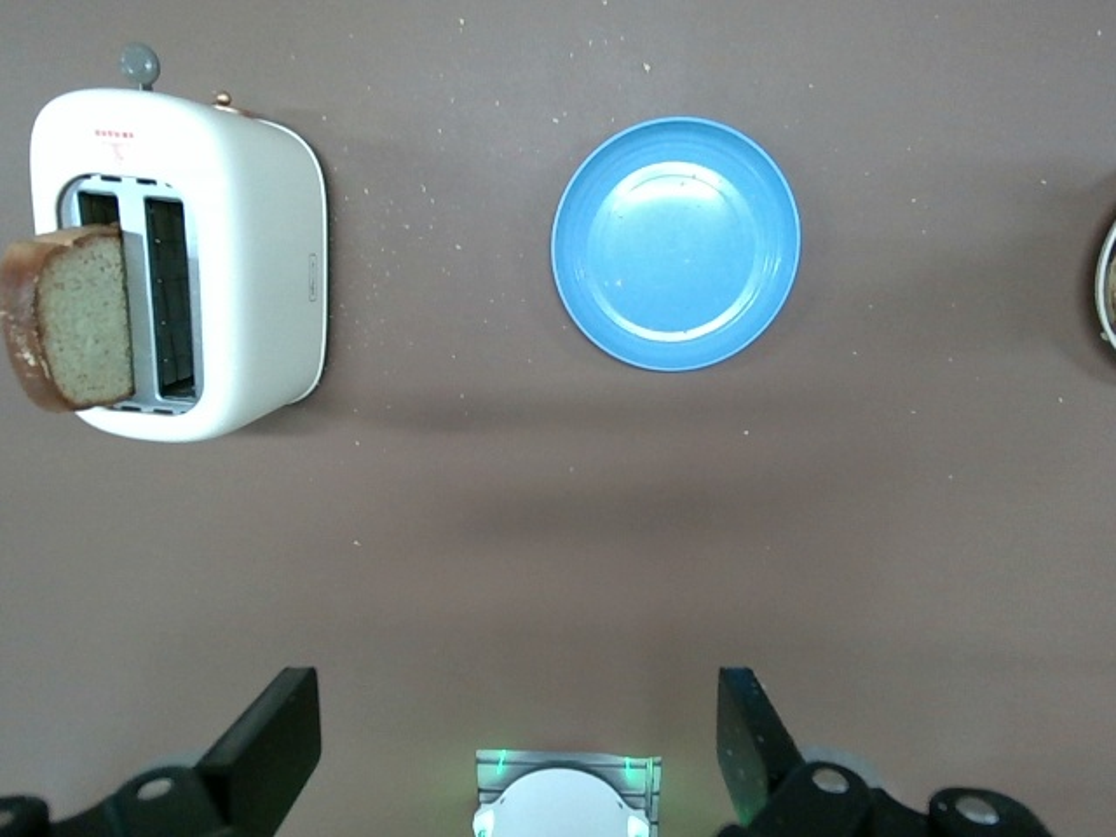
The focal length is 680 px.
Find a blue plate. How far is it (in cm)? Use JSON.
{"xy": [675, 243], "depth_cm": 55.7}
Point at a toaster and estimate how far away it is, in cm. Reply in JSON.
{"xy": [211, 190], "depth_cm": 41.2}
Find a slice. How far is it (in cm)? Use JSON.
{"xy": [63, 286], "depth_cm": 37.8}
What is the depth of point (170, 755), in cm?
72.8
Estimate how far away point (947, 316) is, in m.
0.573
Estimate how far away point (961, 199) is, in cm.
54.8
